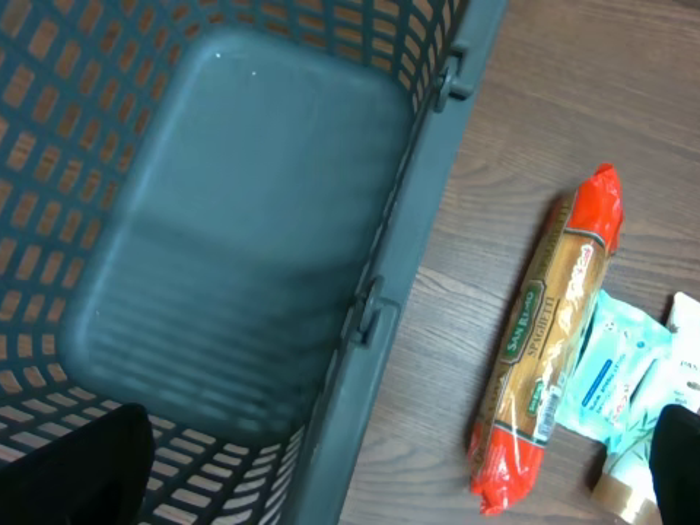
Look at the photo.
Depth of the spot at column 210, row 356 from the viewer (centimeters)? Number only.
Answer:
42.9
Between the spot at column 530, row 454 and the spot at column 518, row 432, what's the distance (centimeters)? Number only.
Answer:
1.9
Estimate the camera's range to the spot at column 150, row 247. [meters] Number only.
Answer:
0.447
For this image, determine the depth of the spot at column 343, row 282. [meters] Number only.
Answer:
0.433
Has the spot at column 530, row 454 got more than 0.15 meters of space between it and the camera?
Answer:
yes
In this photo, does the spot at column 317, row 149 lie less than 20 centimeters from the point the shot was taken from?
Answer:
no
